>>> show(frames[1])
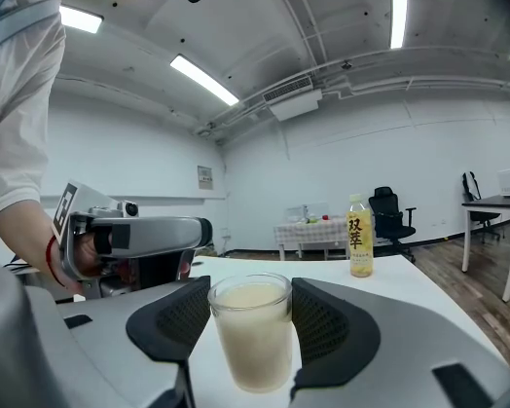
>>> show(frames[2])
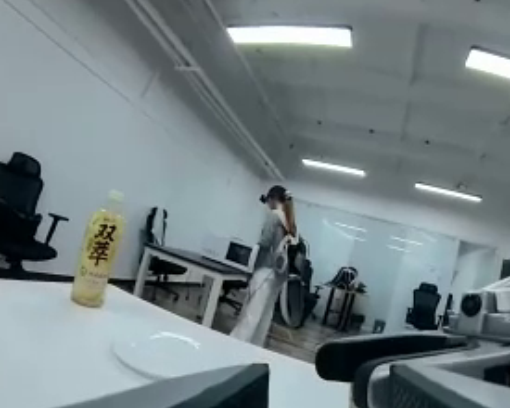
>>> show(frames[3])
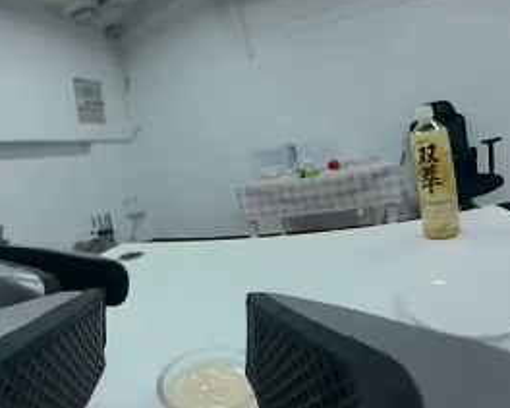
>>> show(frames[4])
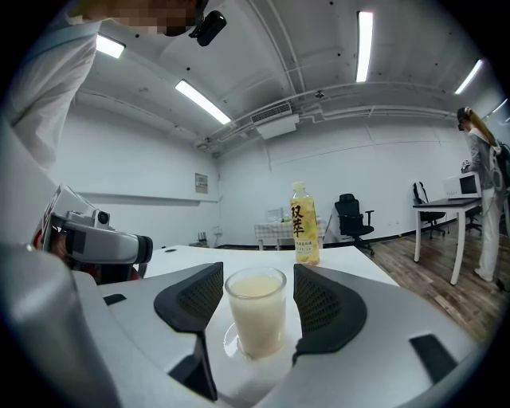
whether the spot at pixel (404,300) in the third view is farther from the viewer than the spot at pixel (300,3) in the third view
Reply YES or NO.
NO

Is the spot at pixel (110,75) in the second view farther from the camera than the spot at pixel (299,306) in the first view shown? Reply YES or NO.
YES

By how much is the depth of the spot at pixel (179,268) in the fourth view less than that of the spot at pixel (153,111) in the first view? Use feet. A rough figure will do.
6 feet

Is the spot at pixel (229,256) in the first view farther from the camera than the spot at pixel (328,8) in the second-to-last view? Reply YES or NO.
YES

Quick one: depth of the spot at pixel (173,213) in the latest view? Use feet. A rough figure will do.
roughly 8 feet

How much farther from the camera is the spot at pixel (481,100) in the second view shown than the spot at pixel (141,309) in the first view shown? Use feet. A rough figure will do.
9 feet

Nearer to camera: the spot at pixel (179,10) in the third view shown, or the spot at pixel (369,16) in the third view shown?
the spot at pixel (369,16) in the third view shown

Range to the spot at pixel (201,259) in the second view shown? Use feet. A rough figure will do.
roughly 8 feet

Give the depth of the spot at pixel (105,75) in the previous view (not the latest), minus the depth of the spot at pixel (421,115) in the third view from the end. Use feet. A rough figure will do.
-2 feet

